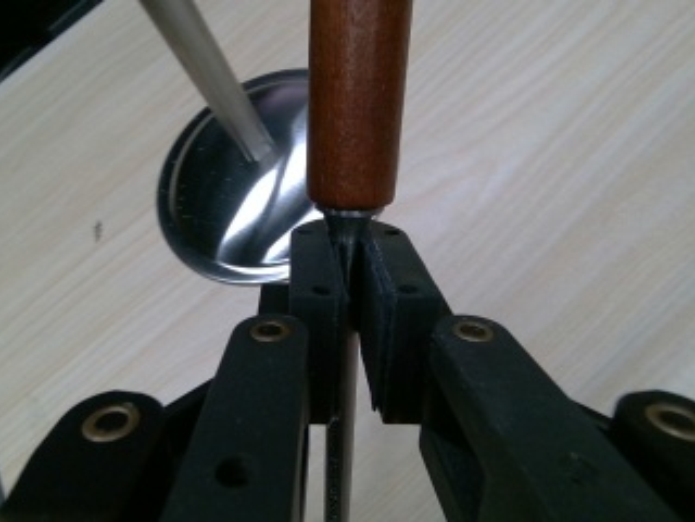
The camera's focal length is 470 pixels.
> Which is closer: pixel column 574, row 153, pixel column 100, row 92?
pixel column 574, row 153
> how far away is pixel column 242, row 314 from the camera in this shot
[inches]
9.5 inches
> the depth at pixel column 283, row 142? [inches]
10.4 inches
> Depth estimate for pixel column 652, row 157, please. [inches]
9.0 inches
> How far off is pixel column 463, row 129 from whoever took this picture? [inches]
10.1 inches
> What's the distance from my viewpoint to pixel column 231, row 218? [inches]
10.1 inches
